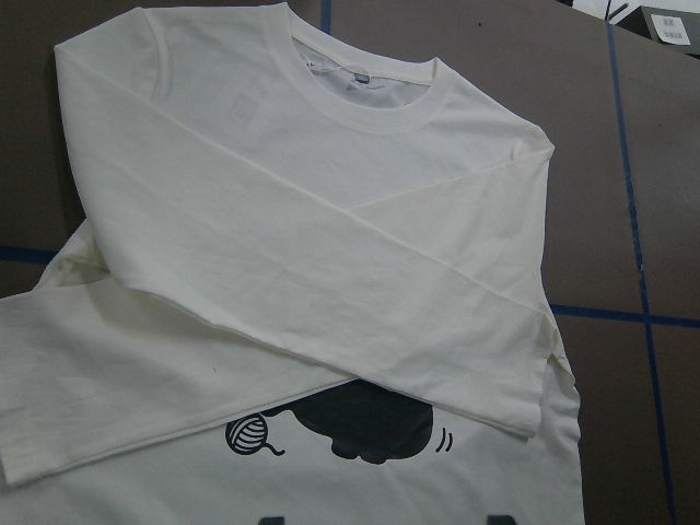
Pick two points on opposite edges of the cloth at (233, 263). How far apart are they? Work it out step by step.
Real span ≈ 43.6 cm
Endpoints: (51, 263), (539, 263)
Apparent span = 539 - 51 = 488 px
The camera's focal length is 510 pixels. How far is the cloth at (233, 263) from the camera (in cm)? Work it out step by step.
Depth = focal length × real span / apparent span = 510 × 43.6 / 488 = 45.6 cm
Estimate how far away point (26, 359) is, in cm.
33.1
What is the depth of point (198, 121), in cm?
41.7
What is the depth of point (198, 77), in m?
0.427
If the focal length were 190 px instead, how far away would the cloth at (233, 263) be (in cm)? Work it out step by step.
Depth = focal length × real span / apparent span = 190 × 43.6 / 488 = 17.0 cm
